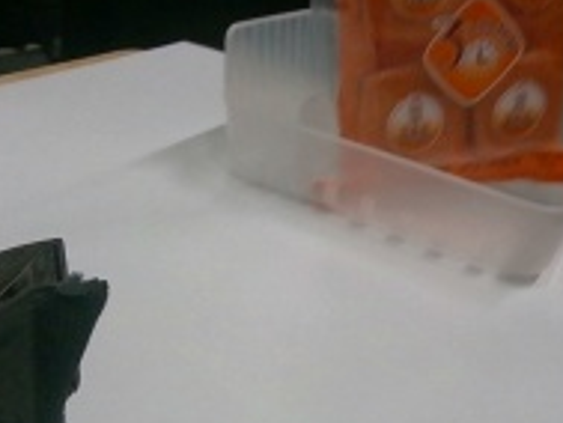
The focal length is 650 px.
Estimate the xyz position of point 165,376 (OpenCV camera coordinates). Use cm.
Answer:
(-4.7, 6.8, 26.4)

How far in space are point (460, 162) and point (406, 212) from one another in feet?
0.161

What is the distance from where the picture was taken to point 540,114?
1.235ft

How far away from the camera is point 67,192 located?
0.392 meters

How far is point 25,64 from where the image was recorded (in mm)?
2560

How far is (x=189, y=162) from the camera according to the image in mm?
448

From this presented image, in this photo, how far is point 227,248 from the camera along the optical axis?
356 mm

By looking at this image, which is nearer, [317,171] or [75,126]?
[317,171]

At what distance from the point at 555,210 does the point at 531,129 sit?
0.072 m

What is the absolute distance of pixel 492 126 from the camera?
380 millimetres

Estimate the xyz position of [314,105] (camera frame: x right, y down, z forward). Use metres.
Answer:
(0.022, -0.069, 0.426)

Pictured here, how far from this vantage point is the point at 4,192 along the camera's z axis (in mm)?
383

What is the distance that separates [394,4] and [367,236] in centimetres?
13.3

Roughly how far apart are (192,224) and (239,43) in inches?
4.96

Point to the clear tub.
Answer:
(436,189)

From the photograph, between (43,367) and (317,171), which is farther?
(317,171)

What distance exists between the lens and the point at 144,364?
26.9 centimetres

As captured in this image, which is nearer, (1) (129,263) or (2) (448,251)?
(1) (129,263)
